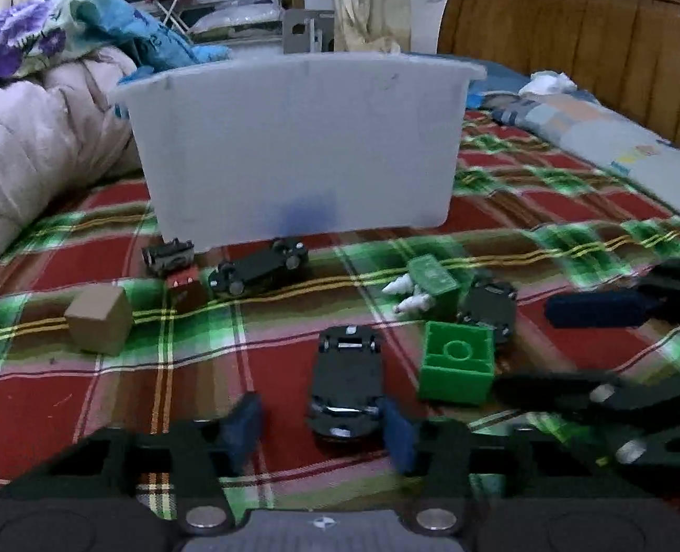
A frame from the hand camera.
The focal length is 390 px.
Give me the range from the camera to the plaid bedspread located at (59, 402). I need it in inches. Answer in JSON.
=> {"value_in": 6.0}
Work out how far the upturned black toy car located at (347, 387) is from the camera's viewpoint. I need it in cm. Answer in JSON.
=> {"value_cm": 15.2}
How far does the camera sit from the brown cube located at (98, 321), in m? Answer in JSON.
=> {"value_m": 0.179}
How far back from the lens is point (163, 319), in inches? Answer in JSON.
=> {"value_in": 8.6}
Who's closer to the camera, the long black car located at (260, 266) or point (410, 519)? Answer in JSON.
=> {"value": "point (410, 519)"}
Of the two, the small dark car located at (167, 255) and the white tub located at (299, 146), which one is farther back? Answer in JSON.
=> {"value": "white tub"}
